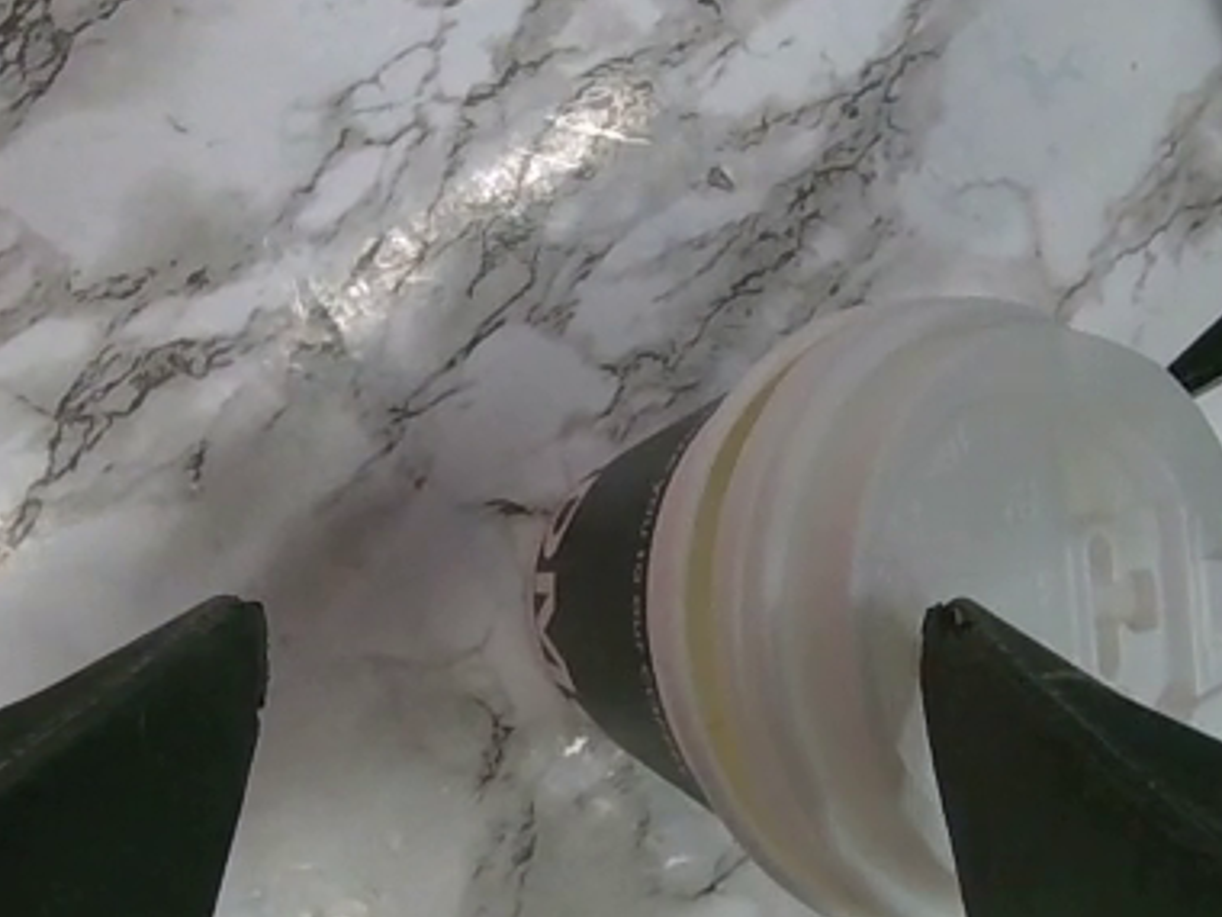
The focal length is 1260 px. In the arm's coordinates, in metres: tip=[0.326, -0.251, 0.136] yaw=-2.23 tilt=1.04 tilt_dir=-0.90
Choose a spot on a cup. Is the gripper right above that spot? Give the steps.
Cup: pixel (738, 583)
Spot straight below the gripper: (390, 625)
Offset right in the image ≈ 0.019 m
Offset up in the image ≈ 0.005 m
Image right, in the arm's axes = (cos(yaw), sin(yaw)) = (cos(-2.23), sin(-2.23)) = (-0.612, -0.790)
Image up, in the arm's axes = (-sin(yaw), cos(yaw)) = (0.790, -0.612)
Move = offset right * image right + offset up * image up = 0.019 * (-0.612, -0.790) + 0.005 * (0.790, -0.612) = (-0.008, -0.018) m
Target = tip + move = (0.326, -0.251) + (-0.008, -0.018) = (0.318, -0.269) m
Distance to move = sqrt((-0.008)^2 + (-0.018)^2) = 0.01970 m
Lined up (within 0.02 m)? 0.01970 < 0.02, so yes
